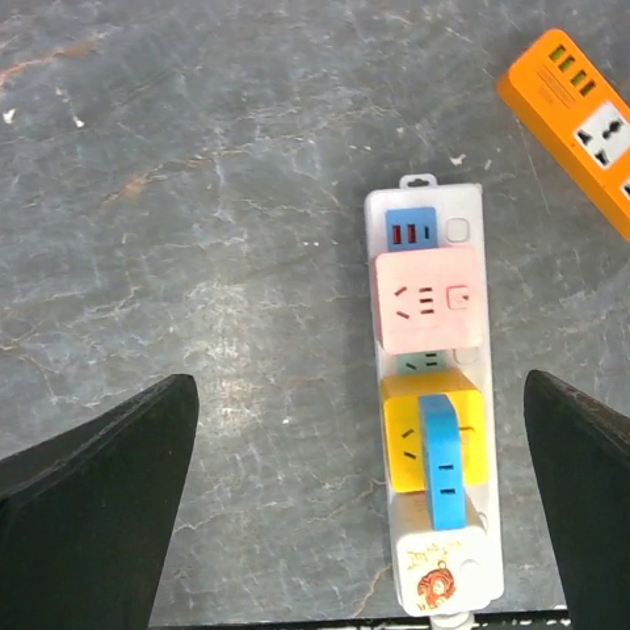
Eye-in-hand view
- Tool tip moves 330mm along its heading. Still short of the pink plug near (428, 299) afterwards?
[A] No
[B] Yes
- A
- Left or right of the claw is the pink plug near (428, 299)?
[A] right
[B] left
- A
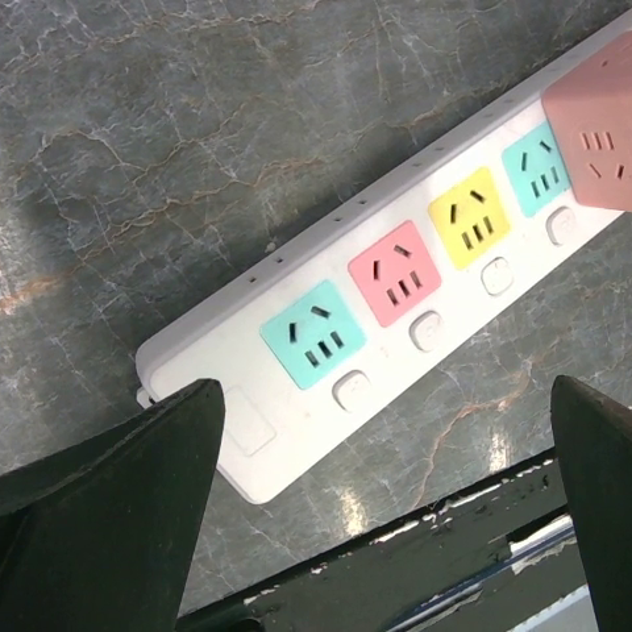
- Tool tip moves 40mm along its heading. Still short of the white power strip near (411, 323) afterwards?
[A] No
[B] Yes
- B
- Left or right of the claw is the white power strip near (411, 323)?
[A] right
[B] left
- A
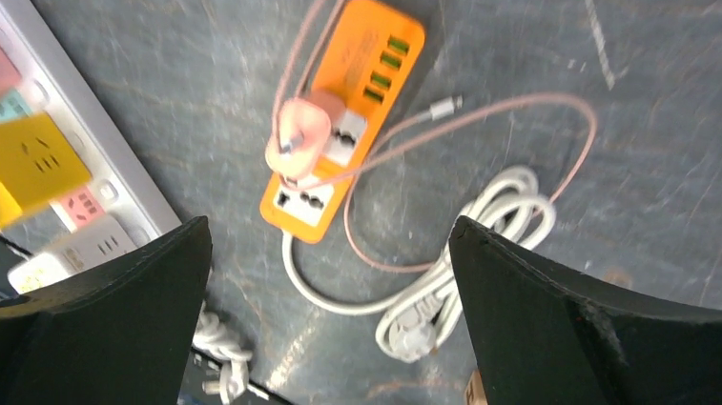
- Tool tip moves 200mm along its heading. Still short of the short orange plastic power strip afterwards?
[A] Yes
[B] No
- B
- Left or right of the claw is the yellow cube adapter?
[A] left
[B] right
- A
